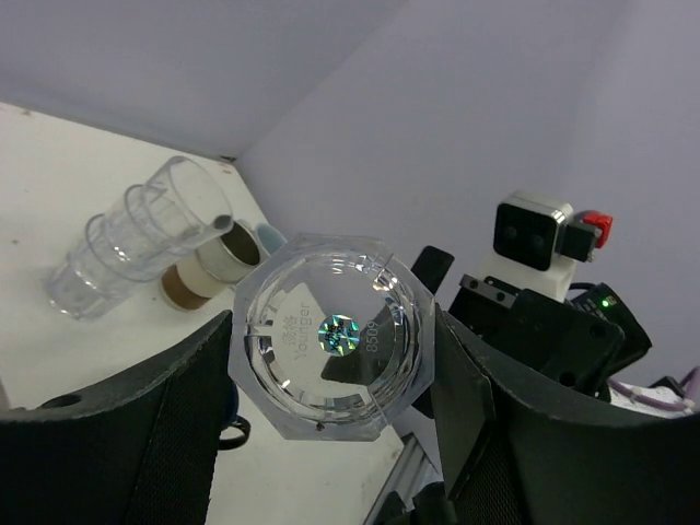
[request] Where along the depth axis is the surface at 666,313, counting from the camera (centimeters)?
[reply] Roughly 72.9 centimeters.
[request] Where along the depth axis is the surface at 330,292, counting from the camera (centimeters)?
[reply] Roughly 13.3 centimeters.
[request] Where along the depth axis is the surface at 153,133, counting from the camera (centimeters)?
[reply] Roughly 77.1 centimeters.
